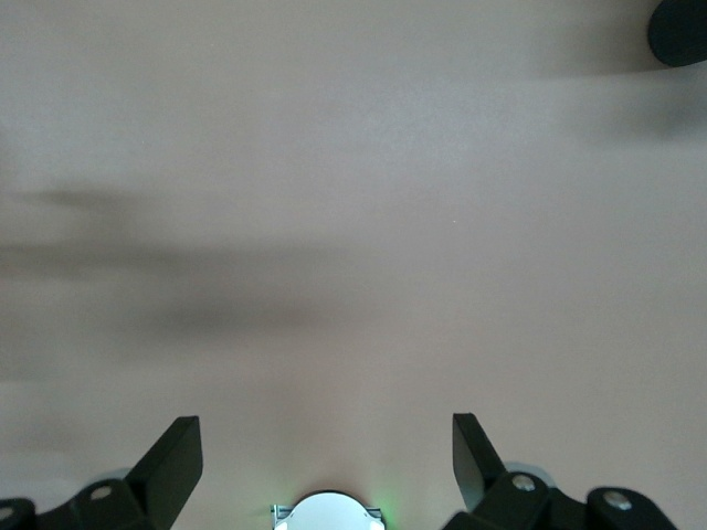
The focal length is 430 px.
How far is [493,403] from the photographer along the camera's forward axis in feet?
2.252

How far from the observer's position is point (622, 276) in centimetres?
64.0

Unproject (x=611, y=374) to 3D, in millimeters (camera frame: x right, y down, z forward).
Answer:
(406, 172, 675)

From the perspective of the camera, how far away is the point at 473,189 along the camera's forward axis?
2.013ft

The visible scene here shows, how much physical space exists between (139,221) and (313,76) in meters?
0.326

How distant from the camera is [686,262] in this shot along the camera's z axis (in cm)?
63.5

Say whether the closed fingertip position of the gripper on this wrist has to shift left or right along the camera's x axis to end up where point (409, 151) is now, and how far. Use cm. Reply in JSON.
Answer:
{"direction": "right", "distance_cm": 8.6}

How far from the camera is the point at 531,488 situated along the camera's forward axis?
0.333 feet

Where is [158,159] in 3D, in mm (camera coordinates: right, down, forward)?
(-282, -153, 606)

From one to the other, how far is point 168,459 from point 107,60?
634 millimetres

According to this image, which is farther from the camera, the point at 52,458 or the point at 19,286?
the point at 52,458

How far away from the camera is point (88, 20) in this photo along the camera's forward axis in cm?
56.7

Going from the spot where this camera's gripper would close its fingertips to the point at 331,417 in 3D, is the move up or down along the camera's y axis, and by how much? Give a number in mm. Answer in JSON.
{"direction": "down", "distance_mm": 186}

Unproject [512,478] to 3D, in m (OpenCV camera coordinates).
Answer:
(0.039, 0.054, 0.107)

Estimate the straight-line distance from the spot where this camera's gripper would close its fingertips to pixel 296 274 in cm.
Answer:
48.6

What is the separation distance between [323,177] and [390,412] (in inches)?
15.19

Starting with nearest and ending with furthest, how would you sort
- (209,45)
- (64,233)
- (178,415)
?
(209,45)
(64,233)
(178,415)

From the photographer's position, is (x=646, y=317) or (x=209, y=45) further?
(x=646, y=317)

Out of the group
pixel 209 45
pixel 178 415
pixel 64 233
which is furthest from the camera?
pixel 178 415

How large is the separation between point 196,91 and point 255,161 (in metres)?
0.123

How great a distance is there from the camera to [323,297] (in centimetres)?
64.9

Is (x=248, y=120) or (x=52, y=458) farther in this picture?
(x=52, y=458)

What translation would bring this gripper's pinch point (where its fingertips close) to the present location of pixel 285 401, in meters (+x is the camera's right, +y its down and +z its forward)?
(-0.103, 0.157, 0.523)

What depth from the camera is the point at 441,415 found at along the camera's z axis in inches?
27.21

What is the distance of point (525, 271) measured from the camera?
0.639 meters

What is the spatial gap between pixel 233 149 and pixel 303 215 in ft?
0.441

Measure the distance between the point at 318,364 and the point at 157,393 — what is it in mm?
266
